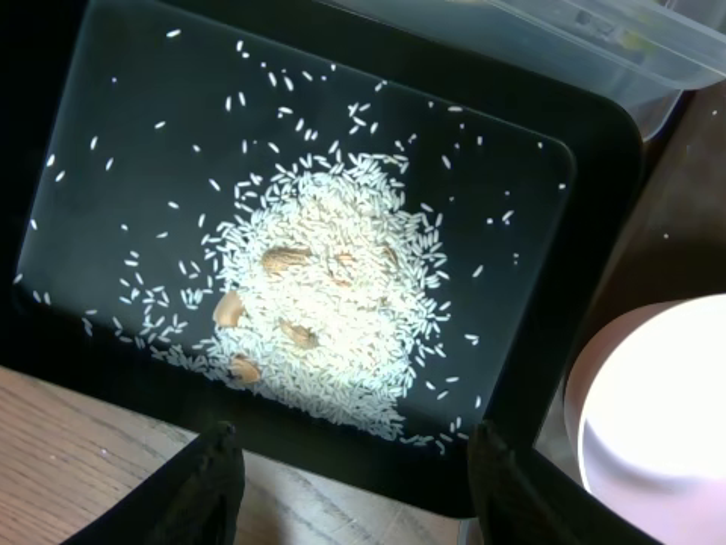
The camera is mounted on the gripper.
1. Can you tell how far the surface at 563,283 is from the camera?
About 22.4 centimeters.
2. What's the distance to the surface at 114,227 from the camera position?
About 23.8 centimeters.
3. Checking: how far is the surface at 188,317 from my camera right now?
About 24.2 centimeters.
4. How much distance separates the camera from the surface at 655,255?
About 24.0 centimeters.
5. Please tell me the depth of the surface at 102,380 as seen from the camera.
About 22.2 centimeters.
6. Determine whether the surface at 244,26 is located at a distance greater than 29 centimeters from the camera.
No.
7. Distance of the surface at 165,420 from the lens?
About 21.7 centimeters.
